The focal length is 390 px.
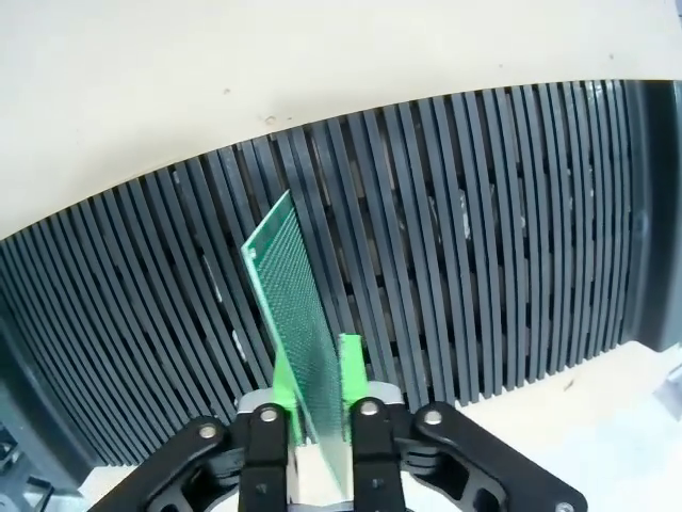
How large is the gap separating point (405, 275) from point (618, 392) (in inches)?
10.00

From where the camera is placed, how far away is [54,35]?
0.141 m

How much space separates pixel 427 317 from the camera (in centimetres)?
19.3

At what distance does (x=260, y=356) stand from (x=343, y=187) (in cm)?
9.7

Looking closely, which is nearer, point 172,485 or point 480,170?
point 172,485

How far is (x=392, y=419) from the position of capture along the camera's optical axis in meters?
0.100

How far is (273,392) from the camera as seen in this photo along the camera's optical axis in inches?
4.38

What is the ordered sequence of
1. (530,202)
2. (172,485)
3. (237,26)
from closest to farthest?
(172,485) < (237,26) < (530,202)

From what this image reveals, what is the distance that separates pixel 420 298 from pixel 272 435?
116 millimetres

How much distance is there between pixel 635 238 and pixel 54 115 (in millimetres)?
343

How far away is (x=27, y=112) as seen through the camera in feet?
0.505

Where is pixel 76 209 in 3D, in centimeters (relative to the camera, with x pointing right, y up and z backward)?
(-13.2, 2.7, -15.9)

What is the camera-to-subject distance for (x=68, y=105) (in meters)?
0.157

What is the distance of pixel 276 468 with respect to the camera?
0.265 ft

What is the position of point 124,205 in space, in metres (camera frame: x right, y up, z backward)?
(-0.103, 0.028, -0.161)

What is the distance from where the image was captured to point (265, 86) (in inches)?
6.57

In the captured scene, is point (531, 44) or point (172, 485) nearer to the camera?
point (172, 485)

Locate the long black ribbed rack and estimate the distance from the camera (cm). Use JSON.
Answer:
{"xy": [480, 236], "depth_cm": 18.0}

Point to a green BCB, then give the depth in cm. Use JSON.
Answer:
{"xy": [301, 321], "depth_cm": 14.0}
